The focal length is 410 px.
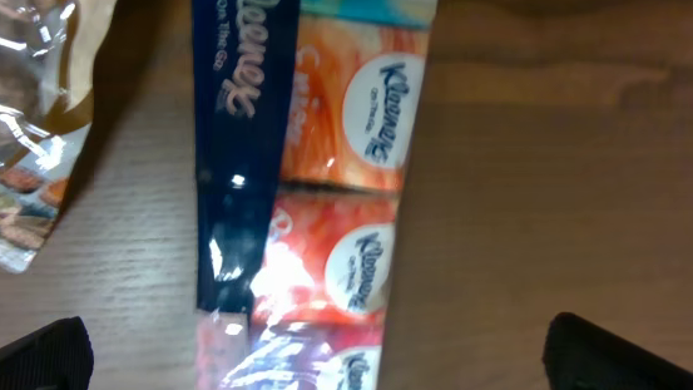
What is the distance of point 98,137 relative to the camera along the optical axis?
0.175 m

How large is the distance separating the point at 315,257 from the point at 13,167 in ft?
0.387

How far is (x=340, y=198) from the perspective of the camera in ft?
0.437

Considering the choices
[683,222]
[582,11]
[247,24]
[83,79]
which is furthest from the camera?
[683,222]

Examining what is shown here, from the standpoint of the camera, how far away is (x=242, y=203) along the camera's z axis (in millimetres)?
132

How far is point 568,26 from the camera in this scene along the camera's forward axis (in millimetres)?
179

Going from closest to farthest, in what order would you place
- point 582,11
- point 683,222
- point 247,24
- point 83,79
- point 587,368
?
1. point 587,368
2. point 247,24
3. point 83,79
4. point 582,11
5. point 683,222

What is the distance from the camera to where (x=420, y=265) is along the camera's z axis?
20.8cm

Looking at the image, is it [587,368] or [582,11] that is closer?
[587,368]

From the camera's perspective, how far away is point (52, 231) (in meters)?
0.186

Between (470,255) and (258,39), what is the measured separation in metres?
0.147

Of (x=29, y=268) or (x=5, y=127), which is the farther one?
(x=29, y=268)

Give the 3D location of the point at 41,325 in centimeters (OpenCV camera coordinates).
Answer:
(-15.6, 6.7, 20.0)

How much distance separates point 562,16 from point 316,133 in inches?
5.01

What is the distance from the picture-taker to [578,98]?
18.9cm

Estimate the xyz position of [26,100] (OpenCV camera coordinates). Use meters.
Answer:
(-0.111, -0.033, 0.135)

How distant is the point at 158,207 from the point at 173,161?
2.4 centimetres

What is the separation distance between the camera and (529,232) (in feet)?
0.680

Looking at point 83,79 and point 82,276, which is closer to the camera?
point 83,79

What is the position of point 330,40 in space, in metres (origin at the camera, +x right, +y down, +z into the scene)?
(-0.005, -0.046, 0.120)

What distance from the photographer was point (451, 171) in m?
0.194

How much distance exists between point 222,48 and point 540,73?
0.140 metres

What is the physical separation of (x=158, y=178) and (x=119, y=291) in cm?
6.4
